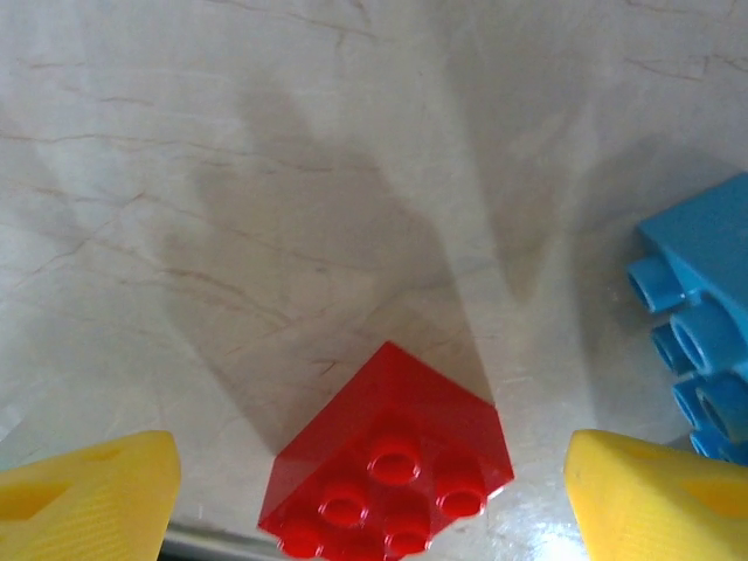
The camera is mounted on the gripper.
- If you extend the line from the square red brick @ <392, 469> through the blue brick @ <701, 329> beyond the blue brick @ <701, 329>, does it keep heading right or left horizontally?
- Right
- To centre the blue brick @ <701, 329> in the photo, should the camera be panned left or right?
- Right
